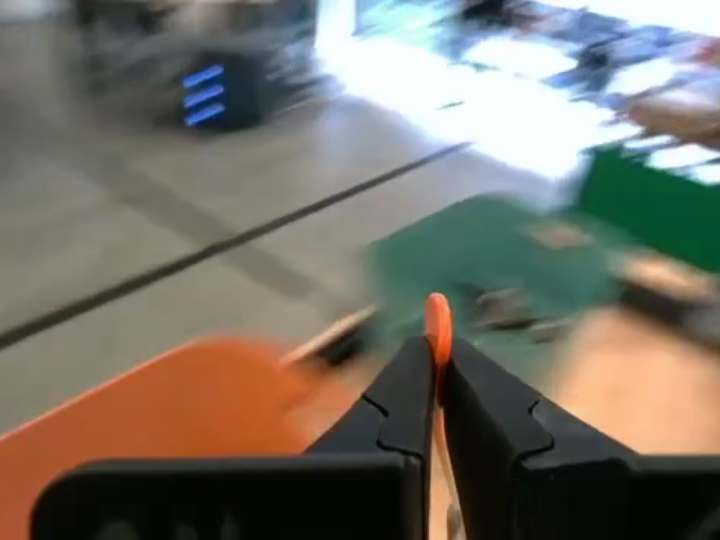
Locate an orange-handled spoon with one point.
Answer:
(435, 323)

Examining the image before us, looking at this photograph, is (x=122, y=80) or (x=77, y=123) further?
(x=122, y=80)

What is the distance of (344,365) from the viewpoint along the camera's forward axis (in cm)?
48.4

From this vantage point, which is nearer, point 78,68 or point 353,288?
point 353,288

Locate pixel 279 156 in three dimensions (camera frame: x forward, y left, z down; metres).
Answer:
(3.008, 0.483, -0.690)

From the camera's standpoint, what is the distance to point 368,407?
2.84 inches

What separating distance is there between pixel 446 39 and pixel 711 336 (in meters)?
4.038

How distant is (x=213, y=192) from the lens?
2.518m

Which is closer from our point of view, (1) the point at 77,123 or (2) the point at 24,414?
(2) the point at 24,414

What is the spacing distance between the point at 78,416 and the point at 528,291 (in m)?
0.492

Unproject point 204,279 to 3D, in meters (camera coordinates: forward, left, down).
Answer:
(1.895, 0.588, 0.037)

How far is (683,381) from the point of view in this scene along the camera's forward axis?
1.688 ft

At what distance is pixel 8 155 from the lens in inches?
101.51

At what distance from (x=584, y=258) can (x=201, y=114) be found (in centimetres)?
299.2

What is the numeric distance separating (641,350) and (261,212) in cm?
204.2

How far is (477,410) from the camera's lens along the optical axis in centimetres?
7.2

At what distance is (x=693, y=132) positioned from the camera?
61.39 inches

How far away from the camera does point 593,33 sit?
3286 mm
